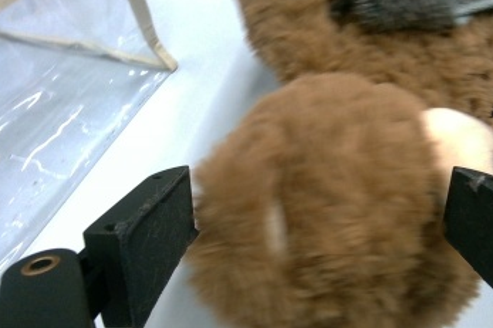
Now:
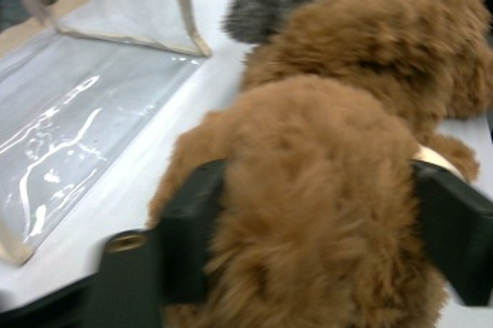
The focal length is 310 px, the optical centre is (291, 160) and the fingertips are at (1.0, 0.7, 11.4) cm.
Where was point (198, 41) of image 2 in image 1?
[160, 53]
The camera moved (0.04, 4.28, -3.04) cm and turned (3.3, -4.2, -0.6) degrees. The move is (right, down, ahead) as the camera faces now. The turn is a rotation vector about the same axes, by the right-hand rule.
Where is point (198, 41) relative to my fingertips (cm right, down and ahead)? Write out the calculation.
Match in image 1: (160, 53)
Lens distortion: small
With the camera's turn undone = (160, 53) rotated by (-3.3, 4.2, 0.6) degrees = (189, 74)
Shift in y = 74 - 41 = 33 px
Pixels from centre = 74 - 160 = -86 px
Depth = (focal length · move down - pixels from centre · move ahead) / shift = (310 · 4.28 - (-86) · (-3.04)) / 33 = (1326.8 - 261.44) / 33 = 1065.36 / 33 = 32.3 cm
Right of the camera = (x - centre x) · depth / focal length = (198 - 291) · 32.3 / 310 = -9.7 cm
Down from the camera = (y - centre y) · depth / focal length = (41 - 160) · 32.3 / 310 = -12.4 cm
From the fingertips = (right, down, depth) - fingertips = (-9.7, -12.4, 32.3) - (1.0, 0.7, 11.4) = (-10.7, -13.1, 20.9) cm
Between the fingers? no
